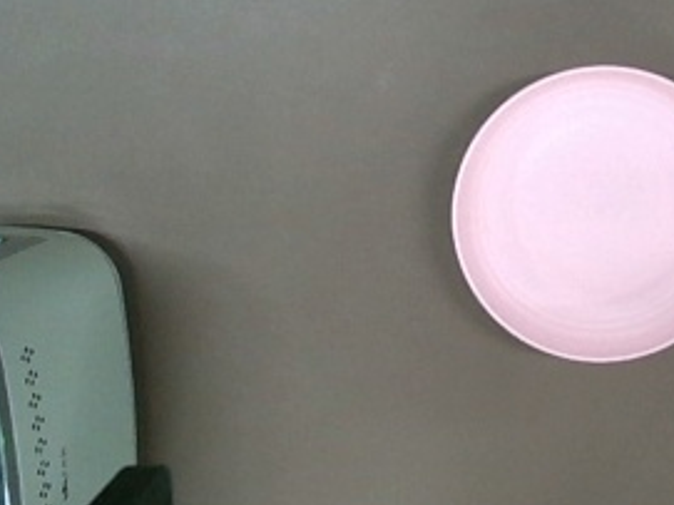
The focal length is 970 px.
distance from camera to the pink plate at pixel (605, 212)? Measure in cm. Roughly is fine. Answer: Depth: 64 cm.
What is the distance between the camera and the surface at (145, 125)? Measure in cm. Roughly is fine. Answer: Roughly 69 cm.
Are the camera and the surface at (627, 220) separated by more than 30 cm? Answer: yes
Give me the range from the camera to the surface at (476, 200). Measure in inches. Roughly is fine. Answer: Around 26 in.
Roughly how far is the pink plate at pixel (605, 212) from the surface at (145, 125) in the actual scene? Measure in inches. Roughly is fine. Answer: The distance is about 13 in.
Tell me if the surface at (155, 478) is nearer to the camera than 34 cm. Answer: yes
